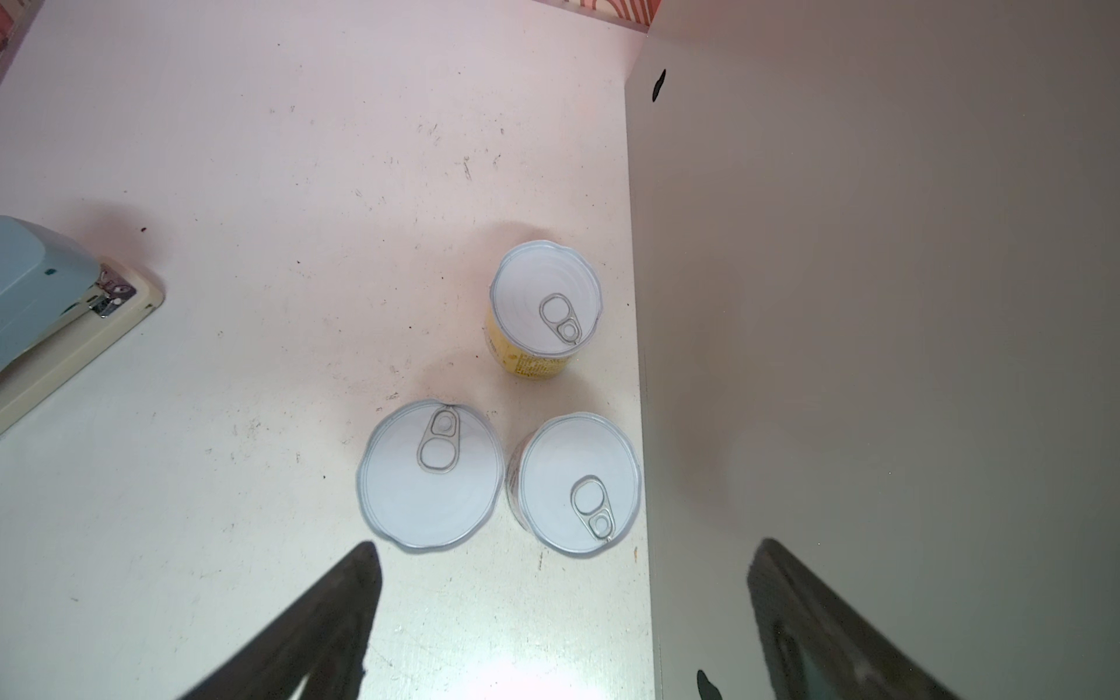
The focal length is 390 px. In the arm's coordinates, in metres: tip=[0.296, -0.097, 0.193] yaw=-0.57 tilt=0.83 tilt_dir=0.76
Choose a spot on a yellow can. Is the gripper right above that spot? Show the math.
Yellow can: at (543, 303)
Going straight down, the gripper lands at: (491, 520)
Gap right in the image ≈ 0.022 m
Gap up in the image ≈ 0.122 m
Image right, in the arm's axes = (cos(yaw), sin(yaw)) = (cos(-0.57), sin(-0.57)) = (0.842, -0.540)
Image up, in the arm's axes = (-sin(yaw), cos(yaw)) = (0.540, 0.842)
Move = gap right × image right + gap up × image up = 0.022 × (0.842, -0.540) + 0.122 × (0.540, 0.842) = (0.084, 0.091) m
New position = tip + move = (0.296, -0.097) + (0.084, 0.091) = (0.380, -0.006) m
Length of the move = √(0.084² + 0.091²) = 0.124 m
Lined up (within 0.02 m)? 0.124 ≥ 0.02, so no
